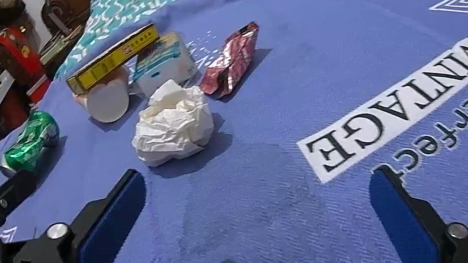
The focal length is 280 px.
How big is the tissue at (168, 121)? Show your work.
Real span ≈ 5.5 cm
Opposite edges: (157, 89), (182, 158)
Span in the image = √((182 − 157)² + (158 − 89)²) = 73 px
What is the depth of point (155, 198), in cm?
18.9
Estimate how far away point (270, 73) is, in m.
0.253
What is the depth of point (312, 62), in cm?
24.1
